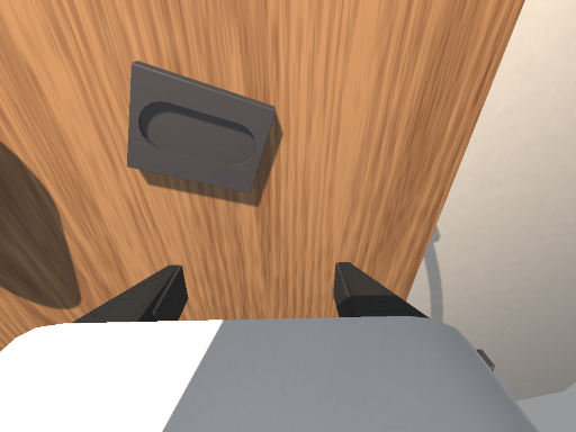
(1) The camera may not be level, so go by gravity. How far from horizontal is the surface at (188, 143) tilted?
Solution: 0 deg
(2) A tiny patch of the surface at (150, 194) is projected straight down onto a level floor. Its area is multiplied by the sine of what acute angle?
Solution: 90 deg
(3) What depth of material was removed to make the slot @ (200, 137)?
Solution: 0.5 centimeters
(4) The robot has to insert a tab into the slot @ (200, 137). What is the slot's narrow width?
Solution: 3.7 centimeters
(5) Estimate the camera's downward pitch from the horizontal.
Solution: 54 deg
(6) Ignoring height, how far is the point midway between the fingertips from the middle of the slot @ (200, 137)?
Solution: 3.8 centimeters
